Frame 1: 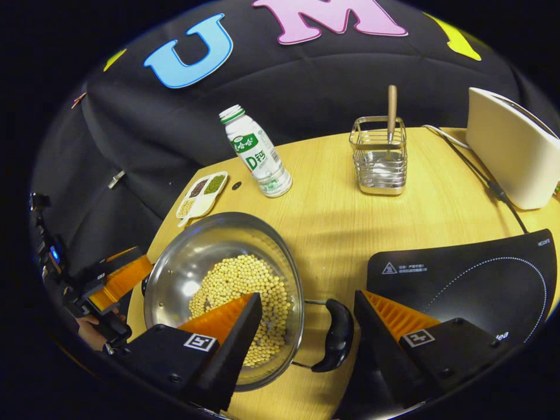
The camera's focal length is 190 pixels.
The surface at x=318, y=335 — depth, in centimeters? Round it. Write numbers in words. Seventeen centimetres.
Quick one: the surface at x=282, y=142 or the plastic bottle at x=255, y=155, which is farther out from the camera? The surface at x=282, y=142.
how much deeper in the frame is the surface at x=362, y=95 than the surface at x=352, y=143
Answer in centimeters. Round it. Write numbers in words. Nineteen centimetres.
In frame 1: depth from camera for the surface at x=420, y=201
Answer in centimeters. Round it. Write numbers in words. Twenty-two centimetres.
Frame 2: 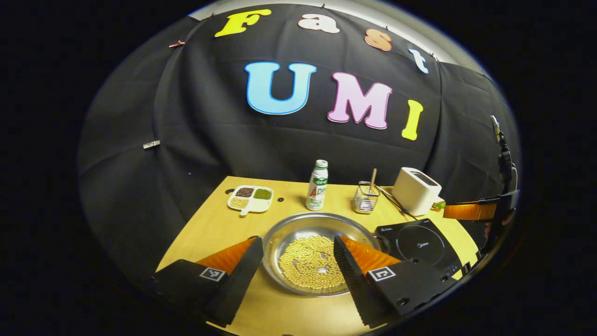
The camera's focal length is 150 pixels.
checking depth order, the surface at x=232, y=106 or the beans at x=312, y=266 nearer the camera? The beans at x=312, y=266.
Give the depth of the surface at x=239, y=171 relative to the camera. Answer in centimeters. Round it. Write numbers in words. Seventy centimetres.
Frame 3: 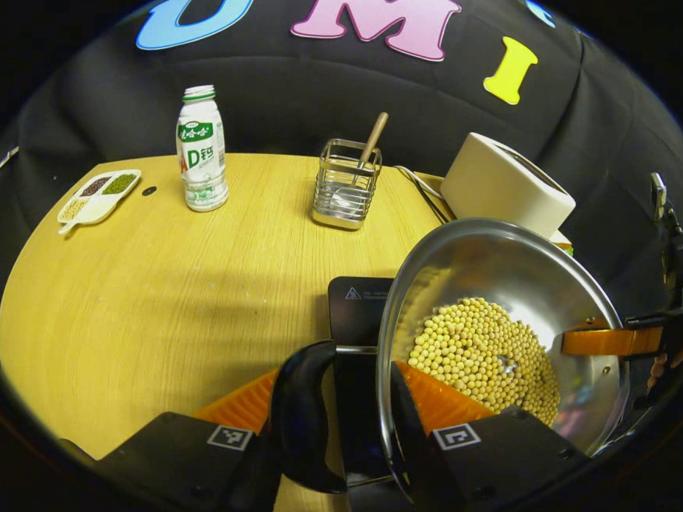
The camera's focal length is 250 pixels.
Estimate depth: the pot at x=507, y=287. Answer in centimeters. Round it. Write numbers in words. Twenty-two centimetres.
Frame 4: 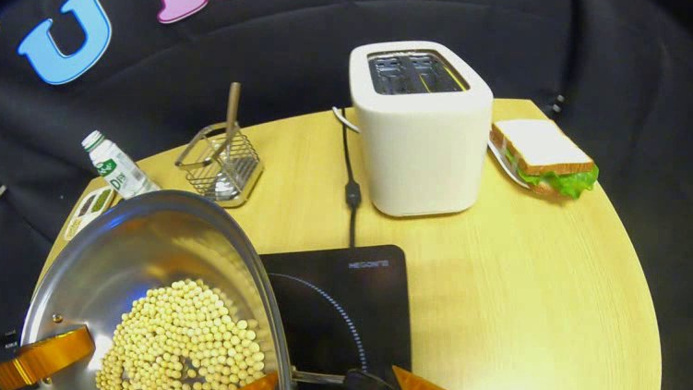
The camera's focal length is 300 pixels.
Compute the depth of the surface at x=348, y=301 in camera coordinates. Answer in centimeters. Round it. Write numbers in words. Twenty-three centimetres.
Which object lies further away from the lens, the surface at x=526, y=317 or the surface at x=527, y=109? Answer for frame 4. The surface at x=527, y=109.
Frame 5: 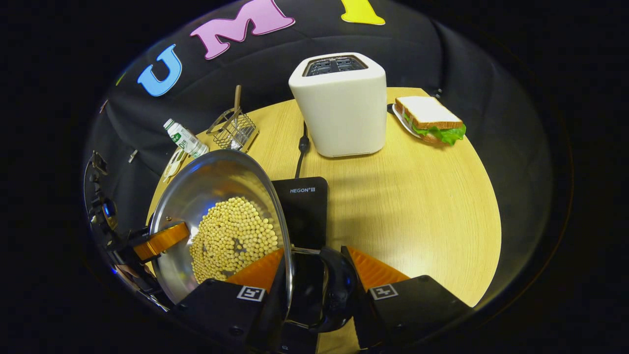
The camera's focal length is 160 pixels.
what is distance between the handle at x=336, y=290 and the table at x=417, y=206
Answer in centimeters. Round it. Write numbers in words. Eighteen centimetres.
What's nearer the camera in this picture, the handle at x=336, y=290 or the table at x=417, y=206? The handle.
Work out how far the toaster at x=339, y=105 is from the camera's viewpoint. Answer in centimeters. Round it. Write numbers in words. Seventeen centimetres.
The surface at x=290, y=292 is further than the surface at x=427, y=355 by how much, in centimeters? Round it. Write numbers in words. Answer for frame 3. Eight centimetres.
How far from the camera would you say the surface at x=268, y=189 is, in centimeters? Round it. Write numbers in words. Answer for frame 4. Forty-three centimetres.
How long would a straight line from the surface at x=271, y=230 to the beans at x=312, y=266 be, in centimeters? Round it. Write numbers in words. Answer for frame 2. Fifteen centimetres.
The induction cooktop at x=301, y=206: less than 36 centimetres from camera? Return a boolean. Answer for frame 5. True
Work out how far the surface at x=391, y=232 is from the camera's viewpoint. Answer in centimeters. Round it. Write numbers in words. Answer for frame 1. Twenty-one centimetres.
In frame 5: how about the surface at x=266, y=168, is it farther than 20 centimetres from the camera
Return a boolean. True
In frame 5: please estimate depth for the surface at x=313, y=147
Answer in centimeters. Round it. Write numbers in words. Thirty centimetres.
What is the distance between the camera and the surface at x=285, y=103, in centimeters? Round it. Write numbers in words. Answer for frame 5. Forty-six centimetres.
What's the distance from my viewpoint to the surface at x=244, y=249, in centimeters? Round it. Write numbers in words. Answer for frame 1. Twenty-seven centimetres.
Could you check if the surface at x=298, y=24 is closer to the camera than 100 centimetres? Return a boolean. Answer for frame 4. True
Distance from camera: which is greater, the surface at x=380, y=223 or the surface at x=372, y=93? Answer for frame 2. The surface at x=372, y=93.
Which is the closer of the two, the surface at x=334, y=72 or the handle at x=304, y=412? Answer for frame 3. The handle at x=304, y=412.
